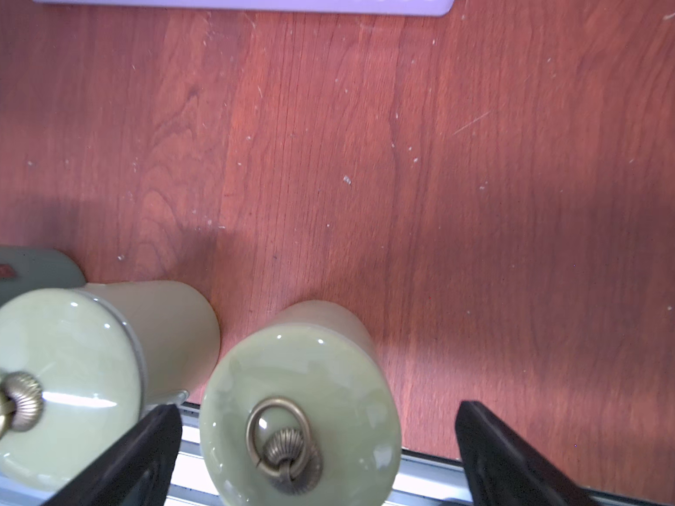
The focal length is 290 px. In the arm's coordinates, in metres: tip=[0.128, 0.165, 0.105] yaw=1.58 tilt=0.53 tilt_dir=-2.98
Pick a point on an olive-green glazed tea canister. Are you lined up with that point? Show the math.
Olive-green glazed tea canister: at (300, 374)
Where the gripper would land: (325, 416)
Error right in the image: about -0.009 m
Error up in the image: about 0.012 m
Image right, in the arm's axes = (cos(yaw), sin(yaw)) = (cos(1.58), sin(1.58)) = (-0.009, 1.000)
Image up, in the arm's axes = (-sin(yaw), cos(yaw)) = (-1.000, -0.009)
Move = error right * image right + error up * image up = -0.009 * (-0.009, 1.000) + 0.012 * (-1.000, -0.009) = (-0.012, -0.009) m
Goal = tip + move = (0.128, 0.165) + (-0.012, -0.009) = (0.116, 0.156) m
Length of the move = sqrt((-0.012)^2 + (-0.009)^2) = 0.015 m
Lined up (within 0.02 m)? 0.015 < 0.02, so yes
